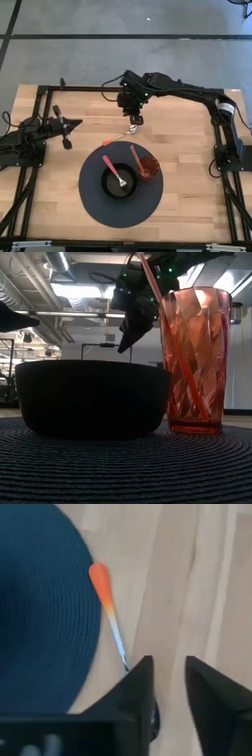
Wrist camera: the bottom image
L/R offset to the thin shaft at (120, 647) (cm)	left 3.6
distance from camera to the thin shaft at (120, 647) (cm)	23.8
